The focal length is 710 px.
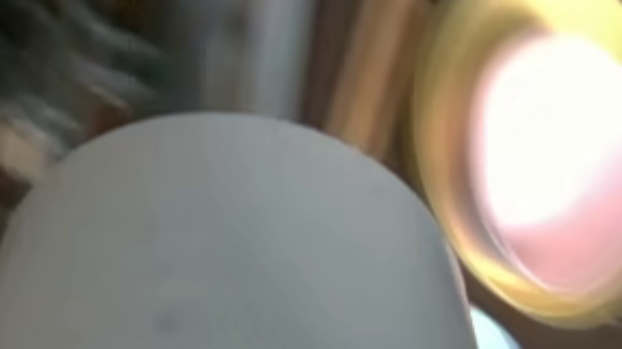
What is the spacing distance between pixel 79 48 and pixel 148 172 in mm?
205

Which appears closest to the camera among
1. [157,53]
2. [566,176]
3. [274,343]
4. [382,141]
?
[274,343]

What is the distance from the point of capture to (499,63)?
0.385 meters

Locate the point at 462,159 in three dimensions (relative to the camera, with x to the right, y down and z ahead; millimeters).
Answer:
(72, -7, 361)

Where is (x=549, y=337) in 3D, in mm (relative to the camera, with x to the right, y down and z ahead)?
(130, 91, 406)

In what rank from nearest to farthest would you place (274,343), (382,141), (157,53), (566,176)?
(274,343) → (157,53) → (382,141) → (566,176)

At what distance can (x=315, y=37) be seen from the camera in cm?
33.5

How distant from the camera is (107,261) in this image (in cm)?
7.3

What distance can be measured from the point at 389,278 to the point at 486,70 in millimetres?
313

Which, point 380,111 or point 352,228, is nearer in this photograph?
point 352,228

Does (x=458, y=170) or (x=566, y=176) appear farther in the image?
(x=566, y=176)

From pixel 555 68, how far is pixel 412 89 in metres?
0.098

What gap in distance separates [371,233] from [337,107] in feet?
0.833

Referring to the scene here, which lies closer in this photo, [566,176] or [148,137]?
[148,137]

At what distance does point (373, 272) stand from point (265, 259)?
0.046ft

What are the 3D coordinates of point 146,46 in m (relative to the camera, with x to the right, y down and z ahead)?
(-0.067, -0.051, 0.282)

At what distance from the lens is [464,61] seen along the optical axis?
369 mm

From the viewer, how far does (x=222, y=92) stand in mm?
239

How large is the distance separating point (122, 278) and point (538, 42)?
0.370 meters

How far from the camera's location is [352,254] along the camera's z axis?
0.081 meters

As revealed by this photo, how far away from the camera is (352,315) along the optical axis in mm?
75

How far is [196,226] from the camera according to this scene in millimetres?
76

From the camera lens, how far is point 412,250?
0.090 meters
